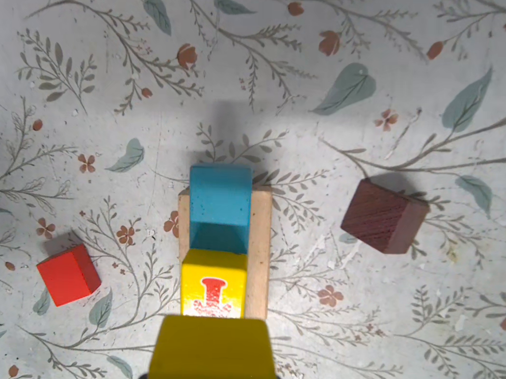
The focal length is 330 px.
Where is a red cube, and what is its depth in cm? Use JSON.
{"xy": [69, 272], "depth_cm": 21.1}
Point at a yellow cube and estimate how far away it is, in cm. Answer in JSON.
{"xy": [210, 374], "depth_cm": 7.2}
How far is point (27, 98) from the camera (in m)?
0.205
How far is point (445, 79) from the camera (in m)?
0.168
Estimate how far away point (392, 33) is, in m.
0.167
